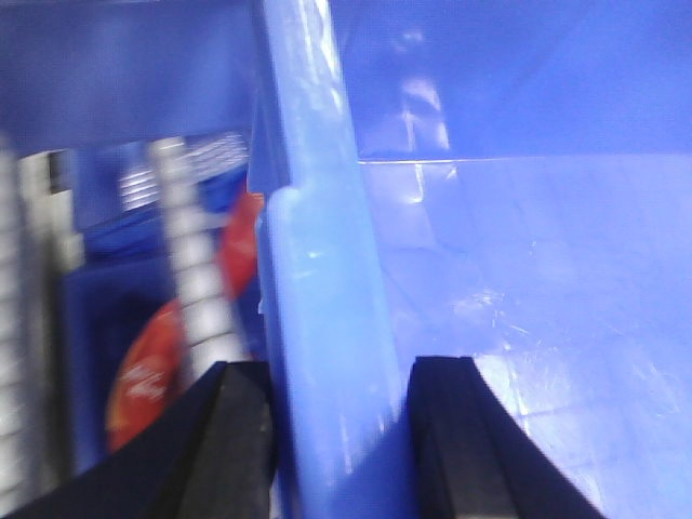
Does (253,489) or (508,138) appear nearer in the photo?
(253,489)

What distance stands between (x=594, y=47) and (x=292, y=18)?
202mm

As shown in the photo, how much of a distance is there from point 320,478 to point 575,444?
24.4 centimetres

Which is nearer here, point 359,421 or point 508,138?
point 359,421

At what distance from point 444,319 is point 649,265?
0.14 m

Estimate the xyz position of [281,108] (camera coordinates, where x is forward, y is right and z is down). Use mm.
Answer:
(115, -11, -27)

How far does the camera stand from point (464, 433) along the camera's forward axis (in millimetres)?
80

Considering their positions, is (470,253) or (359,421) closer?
(359,421)

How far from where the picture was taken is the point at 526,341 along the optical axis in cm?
29.5

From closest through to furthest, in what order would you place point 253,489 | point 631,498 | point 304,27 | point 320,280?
1. point 253,489
2. point 320,280
3. point 304,27
4. point 631,498

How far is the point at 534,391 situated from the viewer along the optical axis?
28.8cm

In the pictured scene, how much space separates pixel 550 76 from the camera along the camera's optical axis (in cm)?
28.2

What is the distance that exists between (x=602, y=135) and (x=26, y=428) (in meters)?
0.45

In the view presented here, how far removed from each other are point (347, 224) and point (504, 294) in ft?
0.71

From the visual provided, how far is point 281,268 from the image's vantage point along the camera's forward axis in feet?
0.35

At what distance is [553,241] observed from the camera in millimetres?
325

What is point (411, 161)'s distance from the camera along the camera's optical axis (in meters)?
0.33

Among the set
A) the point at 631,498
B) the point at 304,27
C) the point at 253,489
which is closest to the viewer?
the point at 253,489

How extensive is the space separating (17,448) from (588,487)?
0.37 m

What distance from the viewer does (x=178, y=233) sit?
1.436 feet

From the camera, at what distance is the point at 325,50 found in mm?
128

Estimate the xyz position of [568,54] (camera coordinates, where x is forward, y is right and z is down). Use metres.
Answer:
(0.270, 0.118, -0.091)

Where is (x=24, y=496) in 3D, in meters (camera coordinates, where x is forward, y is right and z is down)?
(0.375, -0.216, 0.184)
